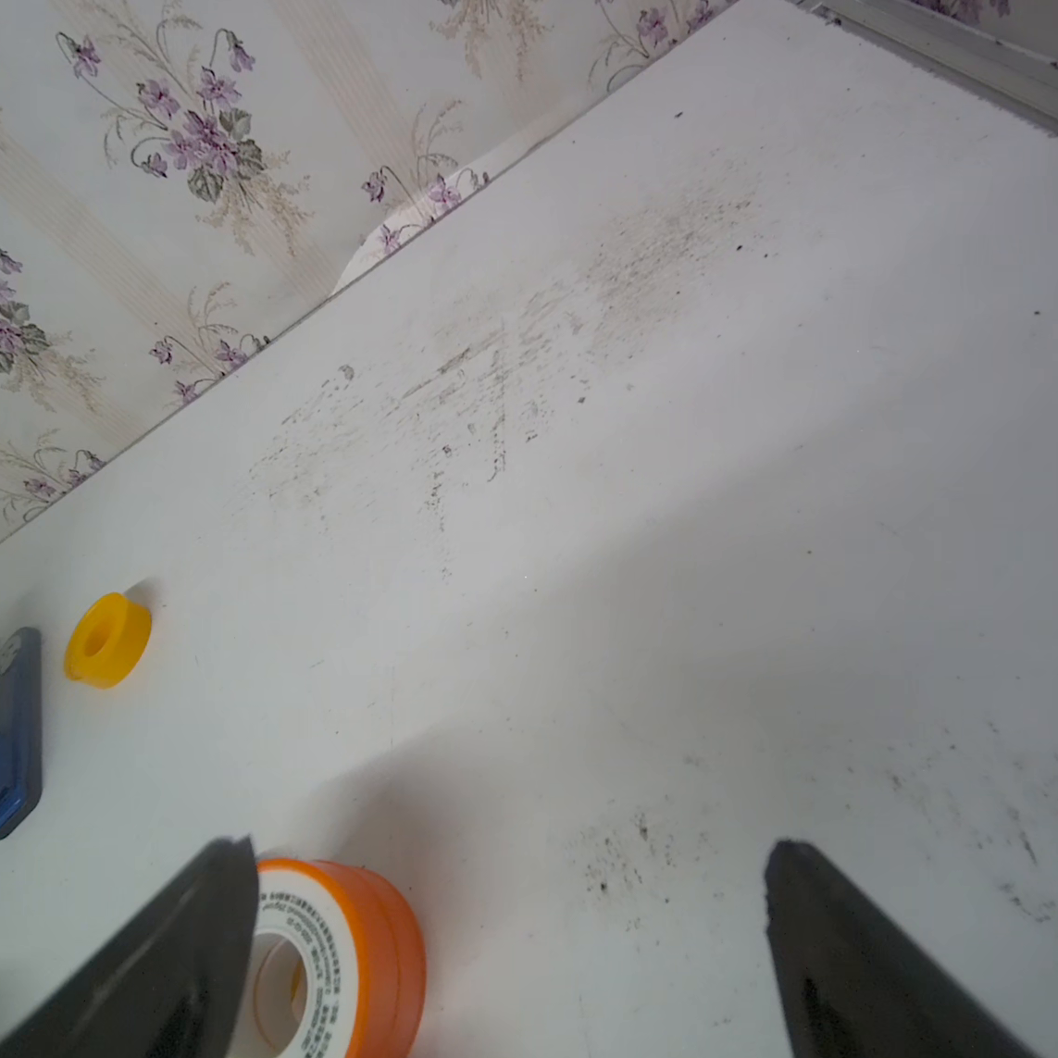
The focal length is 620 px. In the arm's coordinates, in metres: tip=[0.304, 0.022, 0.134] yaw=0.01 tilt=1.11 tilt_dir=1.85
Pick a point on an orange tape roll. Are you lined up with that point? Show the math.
Orange tape roll: pixel (338, 957)
Where the gripper would land, going straight down: (698, 922)
Error right in the picture ≈ -0.099 m
Error up in the picture ≈ -0.009 m
Picture right, in the arm's axes = (cos(yaw), sin(yaw)) = (cos(0.01), sin(0.01)) = (1.000, 0.010)
Picture up, in the arm's axes = (-sin(yaw), cos(yaw)) = (-0.010, 1.000)
Move = error right × picture right + error up × picture up = -0.099 × (1.000, 0.010) + (-0.009) × (-0.010, 1.000) = (-0.099, -0.010) m
Goal = tip + move = (0.304, 0.022) + (-0.099, -0.010) = (0.205, 0.012) m
Length of the move = √((-0.099)² + (-0.010)²) = 0.100 m
Lined up (within 0.02 m)? 0.100 ≥ 0.02, so no
